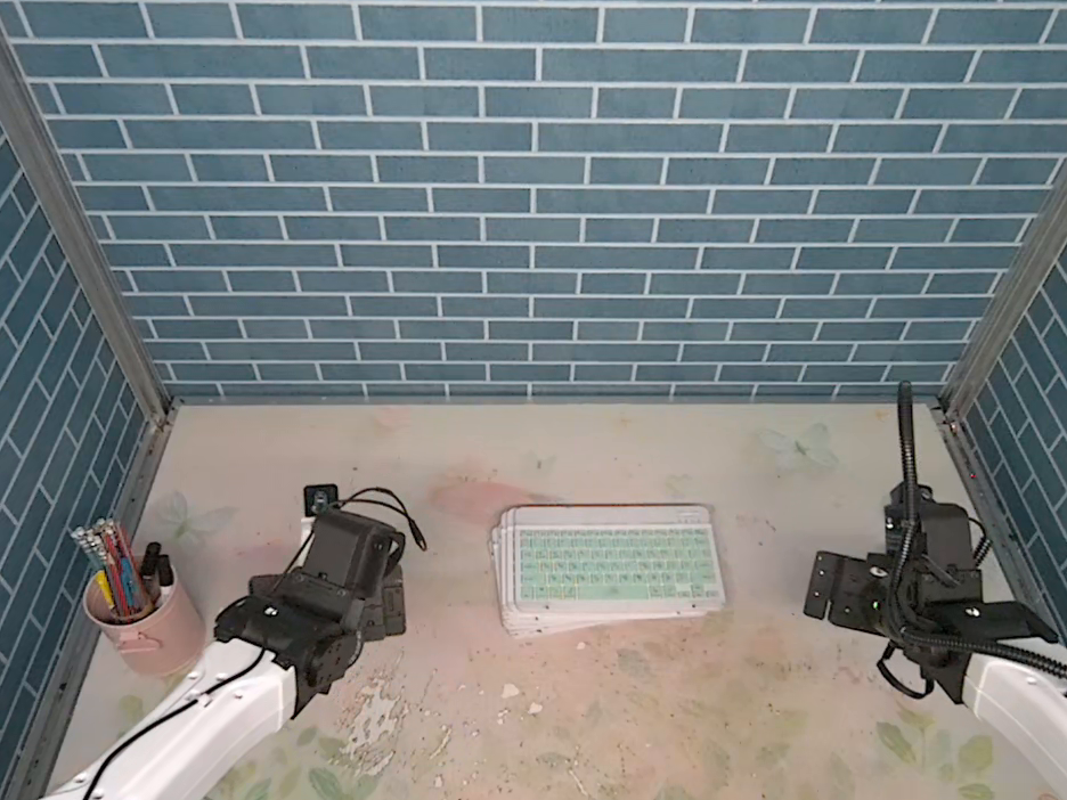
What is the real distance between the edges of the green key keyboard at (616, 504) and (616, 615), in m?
0.147
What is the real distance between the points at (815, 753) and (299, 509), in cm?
69.7
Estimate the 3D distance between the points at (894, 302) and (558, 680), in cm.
69.0
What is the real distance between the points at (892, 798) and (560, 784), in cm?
34.8
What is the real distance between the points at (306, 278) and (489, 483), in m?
0.364
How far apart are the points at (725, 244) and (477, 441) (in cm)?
42.8
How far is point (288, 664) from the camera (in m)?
0.570
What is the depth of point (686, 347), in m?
1.199
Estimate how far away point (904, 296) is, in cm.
113.0
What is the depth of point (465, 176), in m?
0.995
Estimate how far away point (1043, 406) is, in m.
1.077
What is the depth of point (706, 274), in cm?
110.7
